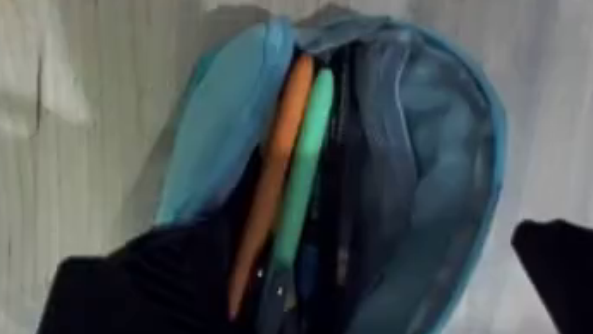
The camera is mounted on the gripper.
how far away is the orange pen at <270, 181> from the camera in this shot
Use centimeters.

25.3

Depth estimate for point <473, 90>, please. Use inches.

9.2

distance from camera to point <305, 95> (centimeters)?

25.1

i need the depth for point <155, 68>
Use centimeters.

26.8

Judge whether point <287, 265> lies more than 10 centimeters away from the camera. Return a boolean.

True

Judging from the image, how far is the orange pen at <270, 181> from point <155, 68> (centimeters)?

7.2

